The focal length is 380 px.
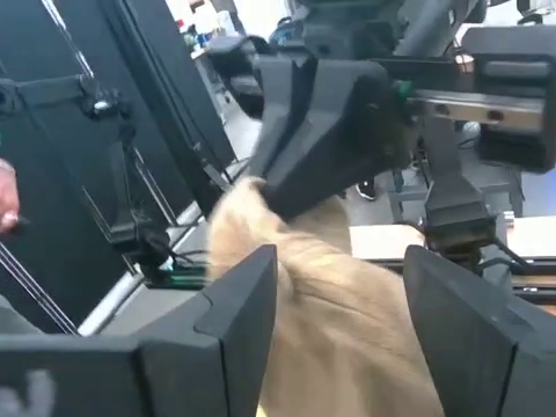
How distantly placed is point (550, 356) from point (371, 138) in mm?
137

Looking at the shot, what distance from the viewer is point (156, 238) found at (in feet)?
2.655

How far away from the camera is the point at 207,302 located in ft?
0.236

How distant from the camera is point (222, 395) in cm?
6.2

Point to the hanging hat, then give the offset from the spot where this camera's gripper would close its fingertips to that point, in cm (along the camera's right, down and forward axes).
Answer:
(328,313), offset (0.0, 1.9, 2.4)

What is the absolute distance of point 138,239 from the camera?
768 mm

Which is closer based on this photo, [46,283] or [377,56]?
[377,56]

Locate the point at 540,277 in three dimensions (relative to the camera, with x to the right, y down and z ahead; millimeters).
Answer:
(369, 97, 501)

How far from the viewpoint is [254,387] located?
0.271 ft

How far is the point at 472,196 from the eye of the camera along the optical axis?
18.62 inches

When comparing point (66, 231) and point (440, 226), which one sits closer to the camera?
point (440, 226)

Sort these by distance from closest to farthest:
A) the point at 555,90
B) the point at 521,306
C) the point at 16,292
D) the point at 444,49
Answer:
the point at 521,306
the point at 555,90
the point at 444,49
the point at 16,292

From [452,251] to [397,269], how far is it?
138 mm

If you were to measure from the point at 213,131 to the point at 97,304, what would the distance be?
167.1cm

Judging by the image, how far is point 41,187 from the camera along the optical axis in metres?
2.154

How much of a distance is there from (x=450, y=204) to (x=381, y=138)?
0.351 m

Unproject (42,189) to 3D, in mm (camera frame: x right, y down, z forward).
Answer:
(-1302, -107, 2161)

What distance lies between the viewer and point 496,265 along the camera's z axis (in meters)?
0.512
